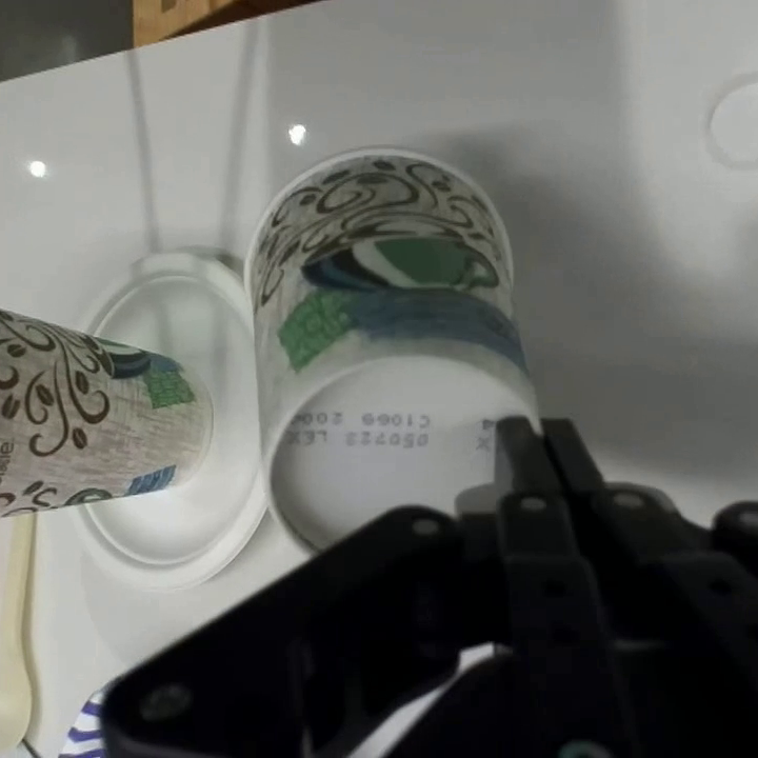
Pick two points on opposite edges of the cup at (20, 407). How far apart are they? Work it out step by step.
Real size ~ 7.5 cm
Opposite edges: (1, 308), (41, 510)
Size in pixels = sqrt((41 - 1)**2 + (510 - 308)**2) = 206 px
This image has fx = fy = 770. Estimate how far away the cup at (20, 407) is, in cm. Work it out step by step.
Depth = focal length * real size / size in pixels = 770 * 7.5 / 206 = 28.0 cm
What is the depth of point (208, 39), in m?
0.368
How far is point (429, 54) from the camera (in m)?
0.298
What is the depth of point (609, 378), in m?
0.251
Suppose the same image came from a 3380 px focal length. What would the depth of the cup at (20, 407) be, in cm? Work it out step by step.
Depth = focal length * real size / size in pixels = 3380 * 7.5 / 206 = 123.1 cm
